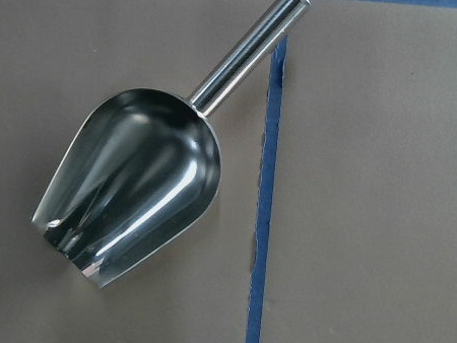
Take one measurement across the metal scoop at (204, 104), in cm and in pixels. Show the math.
Actual size ≈ 23.6 cm
Opposite edges: (58, 251), (308, 2)
Apparent size = sqrt((308 - 58)^2 + (251 - 2)^2) = 353 px
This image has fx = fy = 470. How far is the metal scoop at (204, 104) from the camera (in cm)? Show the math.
Distance from the camera = focal length * actual size / apparent size = 470 * 23.6 / 353 = 31.4 cm
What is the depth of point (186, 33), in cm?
33.9
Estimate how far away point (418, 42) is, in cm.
33.4
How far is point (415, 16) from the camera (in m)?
0.334
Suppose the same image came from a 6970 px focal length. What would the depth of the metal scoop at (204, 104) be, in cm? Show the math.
Distance from the camera = focal length * actual size / apparent size = 6970 * 23.6 / 353 = 466.0 cm
